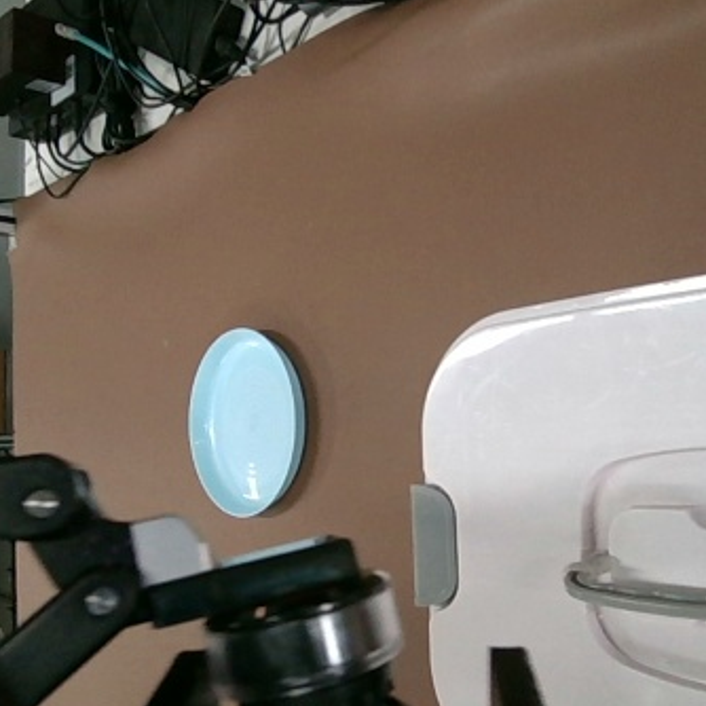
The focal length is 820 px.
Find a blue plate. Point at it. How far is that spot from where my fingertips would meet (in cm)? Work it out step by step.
Where the fingertips would meet: pixel (352, 685), depth ≈ 16.4 cm
Blue plate: pixel (248, 425), depth ≈ 80.8 cm
Ahead = object depth − fingertip depth = 80.8 − 16.4 = 64.4 cm
Right of the fingertips ≈ -14.5 cm
Down from the fingertips ≈ -2.2 cm
Total distance = √(ahead² + right² + down²) = √(64.4² + (-14.5)² + (-2.2)²) = 66.0 cm
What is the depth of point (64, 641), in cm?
12.7
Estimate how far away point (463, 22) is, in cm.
63.6
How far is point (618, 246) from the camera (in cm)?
53.8
